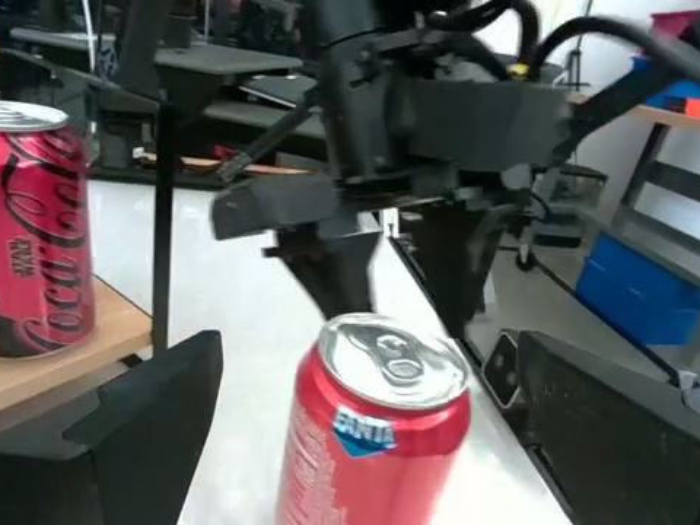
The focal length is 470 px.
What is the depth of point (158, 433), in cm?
7.5
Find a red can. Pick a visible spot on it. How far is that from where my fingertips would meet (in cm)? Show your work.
Where the fingertips would meet: pixel (367, 349), depth ≈ 11.0 cm
Red can: pixel (382, 403), depth ≈ 14.4 cm
Ahead = object depth − fingertip depth = 14.4 − 11.0 = 3.4 cm
Right of the fingertips ≈ 0.8 cm
Down from the fingertips ≈ 2.2 cm
Distance = √(ahead² + right² + down²) = √(3.4² + 0.8² + 2.2²) = 4.1 cm
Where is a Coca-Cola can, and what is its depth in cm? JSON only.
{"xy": [3, 146], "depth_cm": 20.1}
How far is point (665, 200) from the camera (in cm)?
275.0
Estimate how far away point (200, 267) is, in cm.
47.3
